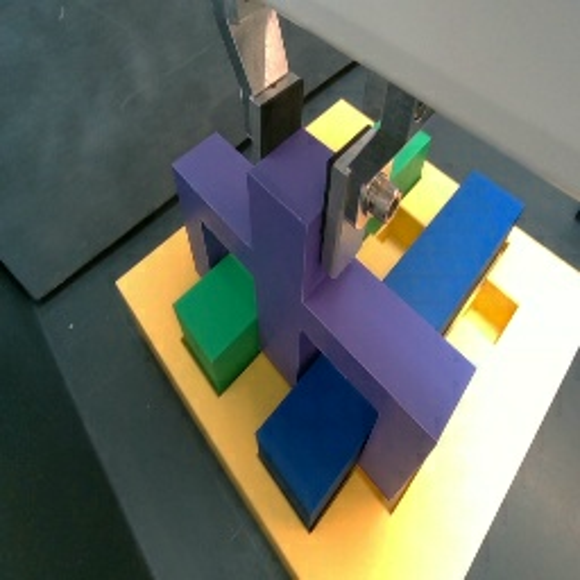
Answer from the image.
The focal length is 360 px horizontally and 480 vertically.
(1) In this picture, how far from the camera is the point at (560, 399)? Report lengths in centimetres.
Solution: 25.2
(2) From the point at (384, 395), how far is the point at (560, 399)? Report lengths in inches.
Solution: 8.0
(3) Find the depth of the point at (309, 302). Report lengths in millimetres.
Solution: 146
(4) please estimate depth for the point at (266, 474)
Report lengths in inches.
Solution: 7.1
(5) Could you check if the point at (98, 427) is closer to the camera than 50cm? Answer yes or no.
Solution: Yes.
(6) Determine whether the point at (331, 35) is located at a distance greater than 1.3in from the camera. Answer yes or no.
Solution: Yes.
